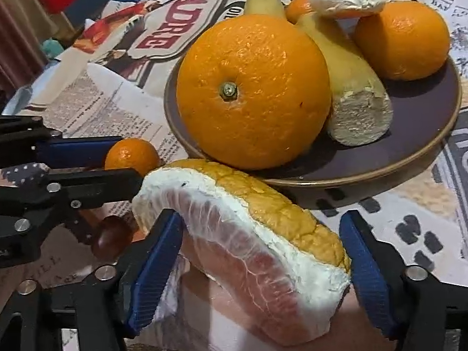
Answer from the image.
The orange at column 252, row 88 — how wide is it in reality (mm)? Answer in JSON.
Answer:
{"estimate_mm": 61}
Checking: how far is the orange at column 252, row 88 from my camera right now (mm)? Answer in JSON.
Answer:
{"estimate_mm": 99}
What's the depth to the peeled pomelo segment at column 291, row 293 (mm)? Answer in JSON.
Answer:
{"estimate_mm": 85}
